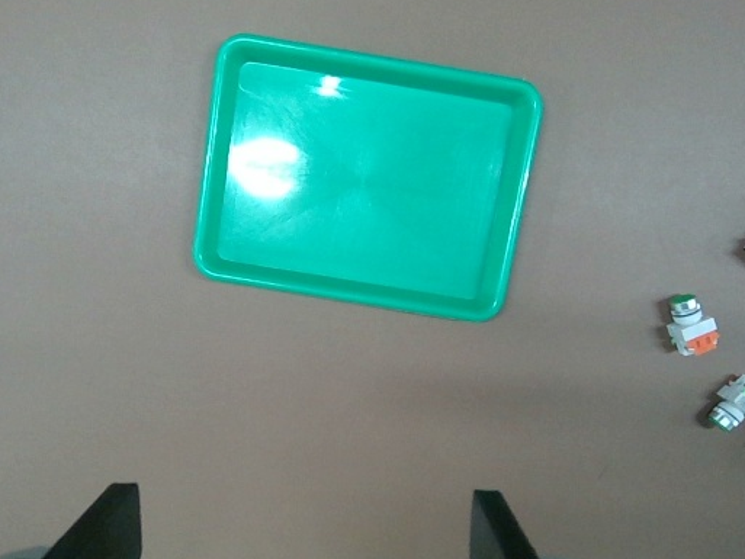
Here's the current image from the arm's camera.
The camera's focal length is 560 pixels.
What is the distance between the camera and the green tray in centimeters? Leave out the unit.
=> 60.8
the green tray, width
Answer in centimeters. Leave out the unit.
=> 33.5
